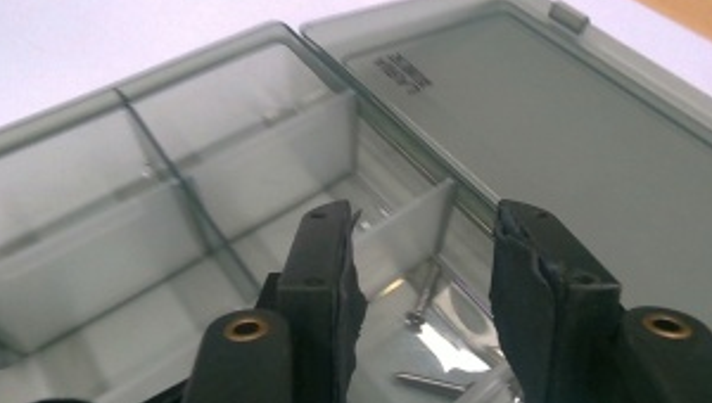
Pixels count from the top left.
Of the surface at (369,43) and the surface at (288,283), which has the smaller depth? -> surface at (288,283)
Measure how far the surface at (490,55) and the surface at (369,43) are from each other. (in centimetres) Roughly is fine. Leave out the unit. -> 6
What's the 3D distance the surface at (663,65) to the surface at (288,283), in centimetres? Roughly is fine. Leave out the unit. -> 25
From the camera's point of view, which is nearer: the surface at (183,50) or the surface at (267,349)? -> surface at (267,349)
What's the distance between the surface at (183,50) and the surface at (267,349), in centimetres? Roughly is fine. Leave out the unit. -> 22
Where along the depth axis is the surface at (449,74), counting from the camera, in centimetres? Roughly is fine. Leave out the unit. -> 24
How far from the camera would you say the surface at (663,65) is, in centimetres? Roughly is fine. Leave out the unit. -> 25
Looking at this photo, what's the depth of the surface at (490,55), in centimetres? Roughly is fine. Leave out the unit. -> 25
